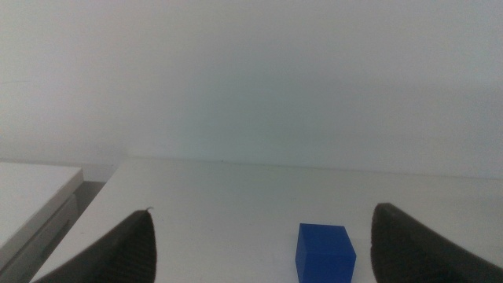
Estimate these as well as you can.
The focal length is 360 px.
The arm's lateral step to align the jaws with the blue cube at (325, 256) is 69 millimeters to the right.
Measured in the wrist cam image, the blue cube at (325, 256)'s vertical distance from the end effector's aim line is 158 millimeters down.
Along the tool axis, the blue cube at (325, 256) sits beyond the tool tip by 186 millimeters.
